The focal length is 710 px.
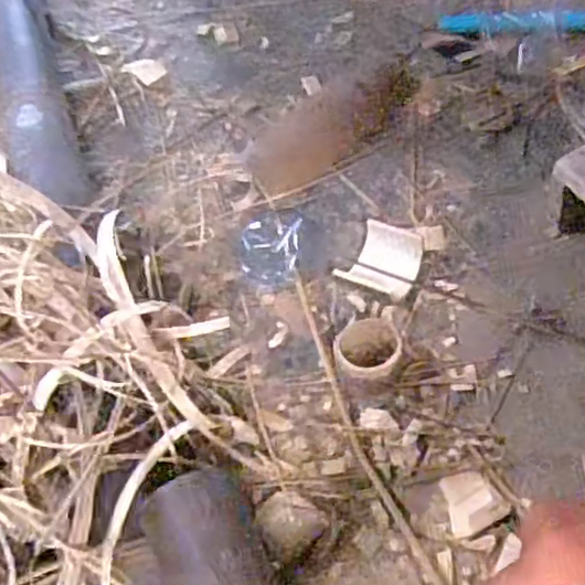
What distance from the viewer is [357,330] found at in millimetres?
644

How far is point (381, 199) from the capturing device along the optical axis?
743 millimetres

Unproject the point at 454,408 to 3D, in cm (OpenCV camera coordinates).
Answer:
(14.2, 10.1, 60.7)

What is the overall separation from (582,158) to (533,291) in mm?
133

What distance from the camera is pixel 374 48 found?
0.841m

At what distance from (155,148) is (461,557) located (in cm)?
55.0

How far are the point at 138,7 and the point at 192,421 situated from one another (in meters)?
0.653

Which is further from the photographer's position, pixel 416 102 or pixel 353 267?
pixel 416 102

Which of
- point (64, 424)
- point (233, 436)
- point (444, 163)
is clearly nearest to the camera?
point (64, 424)

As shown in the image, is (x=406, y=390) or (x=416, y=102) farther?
(x=416, y=102)

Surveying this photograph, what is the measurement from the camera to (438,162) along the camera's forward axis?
763 millimetres

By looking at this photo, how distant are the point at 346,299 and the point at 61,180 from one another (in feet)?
1.125

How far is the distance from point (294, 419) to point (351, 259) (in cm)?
17.7

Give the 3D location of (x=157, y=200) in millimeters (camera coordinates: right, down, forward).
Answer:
(-142, -101, 784)

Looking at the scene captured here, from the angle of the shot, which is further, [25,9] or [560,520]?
[25,9]

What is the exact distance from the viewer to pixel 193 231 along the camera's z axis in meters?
0.747

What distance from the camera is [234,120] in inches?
32.86

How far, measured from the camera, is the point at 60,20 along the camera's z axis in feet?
3.131

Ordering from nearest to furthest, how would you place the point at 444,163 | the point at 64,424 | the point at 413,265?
the point at 64,424 < the point at 413,265 < the point at 444,163

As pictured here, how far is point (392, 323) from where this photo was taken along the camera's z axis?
2.159ft

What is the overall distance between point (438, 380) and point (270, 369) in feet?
0.507

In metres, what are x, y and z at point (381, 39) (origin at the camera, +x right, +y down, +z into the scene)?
(0.110, -0.311, 0.846)

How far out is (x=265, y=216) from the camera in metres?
0.724
